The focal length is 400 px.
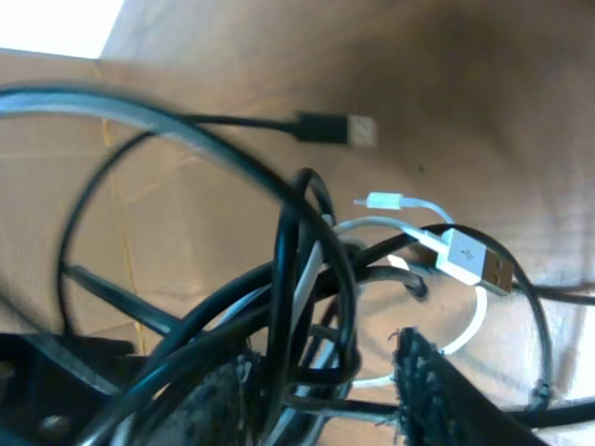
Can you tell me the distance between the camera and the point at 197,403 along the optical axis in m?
0.07

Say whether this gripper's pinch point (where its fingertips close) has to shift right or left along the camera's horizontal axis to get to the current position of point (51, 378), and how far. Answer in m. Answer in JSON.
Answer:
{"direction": "left", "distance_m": 0.093}

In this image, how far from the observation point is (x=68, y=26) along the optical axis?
813mm

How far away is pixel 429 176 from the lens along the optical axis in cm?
27.1

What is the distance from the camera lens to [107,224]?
90.8 cm

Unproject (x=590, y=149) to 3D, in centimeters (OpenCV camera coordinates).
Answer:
(14.7, -3.7, 19.3)

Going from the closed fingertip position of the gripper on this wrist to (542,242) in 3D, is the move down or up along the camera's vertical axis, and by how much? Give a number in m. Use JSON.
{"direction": "up", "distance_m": 0.024}

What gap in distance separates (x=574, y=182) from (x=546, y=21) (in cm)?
8.5

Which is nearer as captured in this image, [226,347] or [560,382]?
[226,347]

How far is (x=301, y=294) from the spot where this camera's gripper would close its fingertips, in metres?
0.02

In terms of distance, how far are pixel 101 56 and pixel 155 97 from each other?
1.161ft

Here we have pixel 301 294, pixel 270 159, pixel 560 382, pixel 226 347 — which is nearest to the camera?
pixel 226 347

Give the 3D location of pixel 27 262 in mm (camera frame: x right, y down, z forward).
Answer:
(-531, 77, 815)

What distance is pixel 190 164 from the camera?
586 millimetres

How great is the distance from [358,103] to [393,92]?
0.04m

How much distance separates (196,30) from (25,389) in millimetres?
486

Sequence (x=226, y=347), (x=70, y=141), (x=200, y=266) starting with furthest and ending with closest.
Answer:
(x=70, y=141) > (x=200, y=266) > (x=226, y=347)

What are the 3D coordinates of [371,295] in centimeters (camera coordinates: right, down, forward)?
(6.1, 6.0, 33.0)

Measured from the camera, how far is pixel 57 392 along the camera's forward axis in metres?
0.15

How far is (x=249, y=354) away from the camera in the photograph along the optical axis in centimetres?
9.3

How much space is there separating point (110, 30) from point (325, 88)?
686 mm

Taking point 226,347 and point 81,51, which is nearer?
point 226,347

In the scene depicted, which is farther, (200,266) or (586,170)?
(200,266)

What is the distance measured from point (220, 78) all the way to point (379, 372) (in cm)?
37.1

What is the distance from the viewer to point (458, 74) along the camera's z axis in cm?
24.4

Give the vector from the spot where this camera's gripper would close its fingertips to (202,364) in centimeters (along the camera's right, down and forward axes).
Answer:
(-2.4, -0.5, -1.0)

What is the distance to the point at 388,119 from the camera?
292 mm
